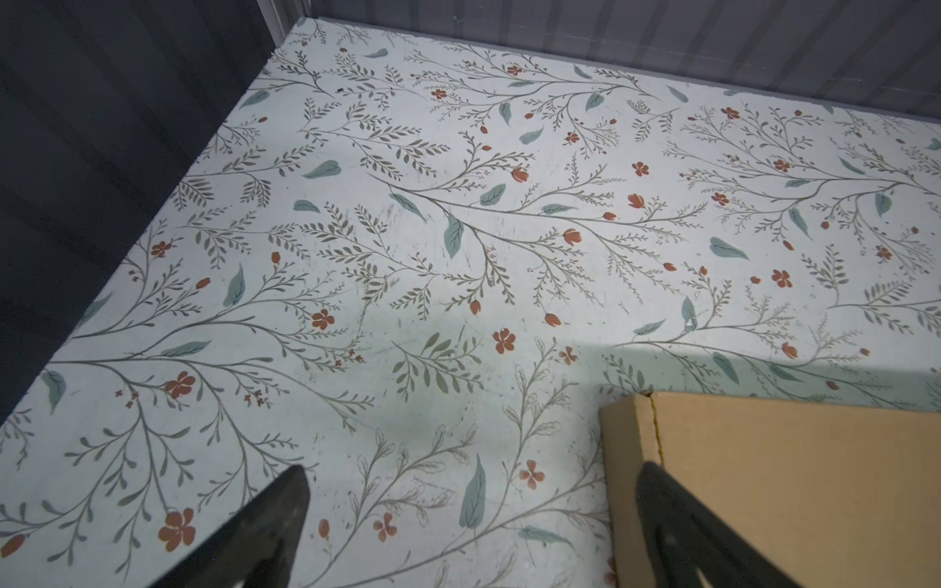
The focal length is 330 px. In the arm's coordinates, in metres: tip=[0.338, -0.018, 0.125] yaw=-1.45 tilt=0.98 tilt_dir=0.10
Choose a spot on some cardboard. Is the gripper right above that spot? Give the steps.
Cardboard: at (821, 478)
Going straight down, the gripper lands at: (459, 489)
Offset right in the image ~ 0.172 m
Offset up in the image ~ 0.002 m
Image right, in the arm's axes = (cos(yaw), sin(yaw)) = (cos(-1.45), sin(-1.45)) = (0.121, -0.993)
Image up, in the arm's axes = (-sin(yaw), cos(yaw)) = (0.993, 0.121)
Move = offset right * image right + offset up * image up = 0.172 * (0.121, -0.993) + 0.002 * (0.993, 0.121) = (0.023, -0.171) m
Target = tip + move = (0.338, -0.018) + (0.023, -0.171) = (0.361, -0.189) m
Length of the move = sqrt(0.023**2 + (-0.171)**2) = 0.173 m
Lined up (within 0.02 m)? 0.173 >= 0.02, so no
